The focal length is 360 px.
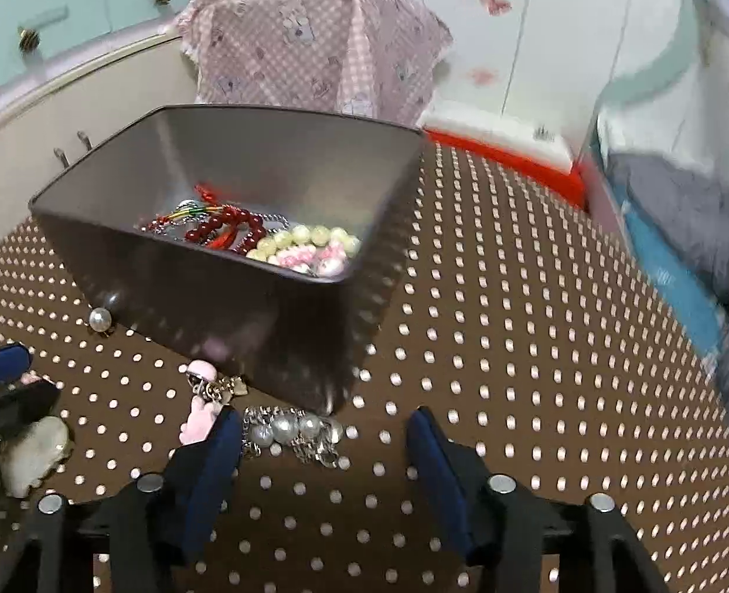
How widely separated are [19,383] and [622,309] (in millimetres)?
322

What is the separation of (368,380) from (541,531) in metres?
0.087

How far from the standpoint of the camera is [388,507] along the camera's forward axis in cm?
10.2

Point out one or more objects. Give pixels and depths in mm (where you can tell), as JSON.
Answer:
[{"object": "dark metal bin", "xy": [220, 294], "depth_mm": 88}, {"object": "pearl chain", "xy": [293, 431]}]

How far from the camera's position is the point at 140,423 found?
0.112m

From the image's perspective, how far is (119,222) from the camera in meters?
0.154

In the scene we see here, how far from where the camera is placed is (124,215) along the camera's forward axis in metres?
0.157

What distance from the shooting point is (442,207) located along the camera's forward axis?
21.0 centimetres

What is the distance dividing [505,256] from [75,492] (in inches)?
9.00

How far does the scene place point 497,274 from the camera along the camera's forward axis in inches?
6.92

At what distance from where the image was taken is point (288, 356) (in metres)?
0.099

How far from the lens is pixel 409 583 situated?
85mm

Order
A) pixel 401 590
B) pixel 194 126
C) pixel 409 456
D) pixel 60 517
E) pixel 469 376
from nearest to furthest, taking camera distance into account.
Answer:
1. pixel 60 517
2. pixel 401 590
3. pixel 409 456
4. pixel 469 376
5. pixel 194 126

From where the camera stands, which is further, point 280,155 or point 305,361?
point 280,155

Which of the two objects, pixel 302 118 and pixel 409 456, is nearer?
pixel 409 456

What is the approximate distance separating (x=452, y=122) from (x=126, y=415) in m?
1.292

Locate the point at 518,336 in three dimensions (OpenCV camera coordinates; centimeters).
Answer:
(7.0, 1.7, 15.2)

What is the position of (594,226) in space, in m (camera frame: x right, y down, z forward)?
(0.162, -0.051, 0.213)
